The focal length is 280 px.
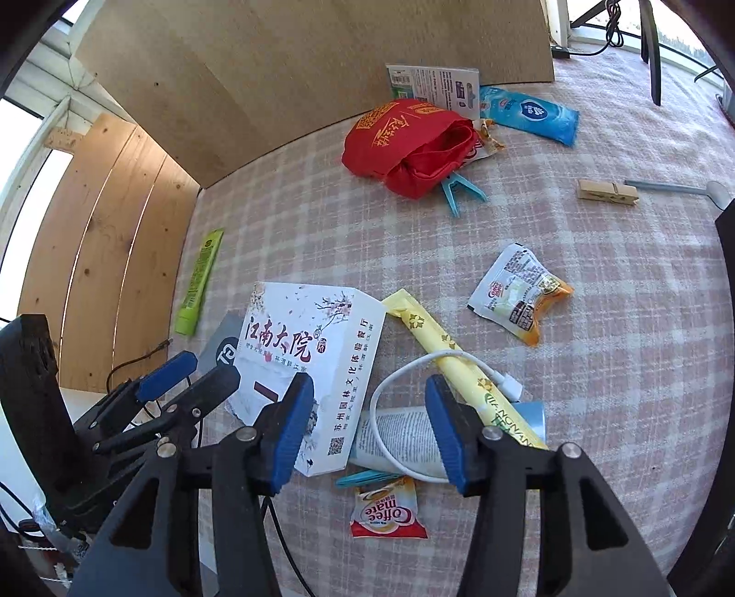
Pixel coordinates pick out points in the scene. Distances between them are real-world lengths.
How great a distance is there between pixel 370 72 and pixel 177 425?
0.349 meters

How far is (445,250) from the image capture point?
20.4 centimetres

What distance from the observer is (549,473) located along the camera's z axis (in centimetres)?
6.0

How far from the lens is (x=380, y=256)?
0.226m

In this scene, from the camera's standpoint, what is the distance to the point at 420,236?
21.5 centimetres

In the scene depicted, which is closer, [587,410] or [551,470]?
[551,470]

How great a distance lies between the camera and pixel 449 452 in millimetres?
79

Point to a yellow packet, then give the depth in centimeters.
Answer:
[454,367], 15.4 centimeters

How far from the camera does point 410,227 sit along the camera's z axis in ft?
0.722

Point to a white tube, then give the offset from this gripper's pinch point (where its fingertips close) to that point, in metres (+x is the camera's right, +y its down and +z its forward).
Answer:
(405, 441), offset (0.021, 0.045, 0.027)

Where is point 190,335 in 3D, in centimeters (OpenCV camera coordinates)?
(-23.3, 3.9, 31.7)

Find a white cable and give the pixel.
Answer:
(387, 382)

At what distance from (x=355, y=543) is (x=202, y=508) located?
0.222 meters

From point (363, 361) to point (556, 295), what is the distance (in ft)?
0.427

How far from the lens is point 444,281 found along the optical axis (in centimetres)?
19.9

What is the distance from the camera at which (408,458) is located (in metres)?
0.152

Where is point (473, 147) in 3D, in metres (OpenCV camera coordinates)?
(0.085, -0.129, 0.193)

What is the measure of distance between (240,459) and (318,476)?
170mm

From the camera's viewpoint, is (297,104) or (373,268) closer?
(373,268)

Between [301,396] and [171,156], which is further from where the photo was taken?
[171,156]
